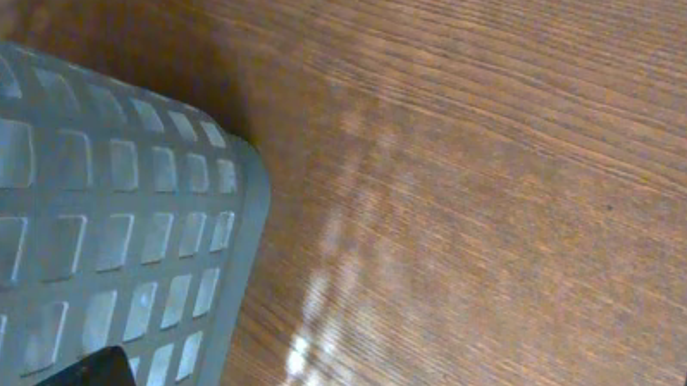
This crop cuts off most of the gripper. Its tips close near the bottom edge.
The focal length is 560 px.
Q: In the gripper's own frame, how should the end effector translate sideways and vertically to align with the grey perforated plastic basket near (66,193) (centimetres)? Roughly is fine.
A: Left by 12 centimeters, then down by 2 centimeters.
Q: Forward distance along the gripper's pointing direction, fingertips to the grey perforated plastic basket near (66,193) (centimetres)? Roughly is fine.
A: About 10 centimeters.
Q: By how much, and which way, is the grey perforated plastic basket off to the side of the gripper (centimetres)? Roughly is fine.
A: Left by 12 centimeters.
